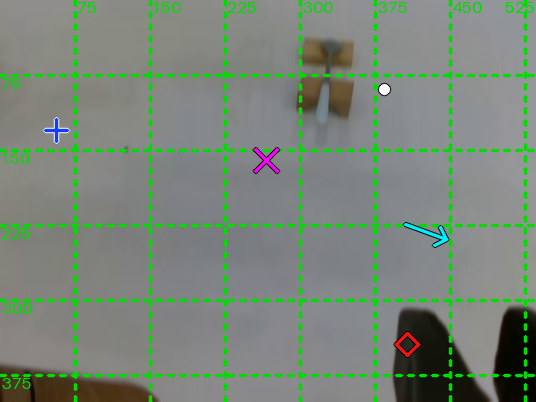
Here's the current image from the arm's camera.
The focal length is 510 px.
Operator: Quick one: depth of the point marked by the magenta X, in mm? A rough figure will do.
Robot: 545
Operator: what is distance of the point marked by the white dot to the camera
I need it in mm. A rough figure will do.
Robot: 590
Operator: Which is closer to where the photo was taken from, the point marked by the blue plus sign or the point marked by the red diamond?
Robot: point marked by the red diamond
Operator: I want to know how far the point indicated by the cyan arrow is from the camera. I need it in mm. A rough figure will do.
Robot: 502
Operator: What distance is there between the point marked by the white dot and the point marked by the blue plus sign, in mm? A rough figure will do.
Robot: 370
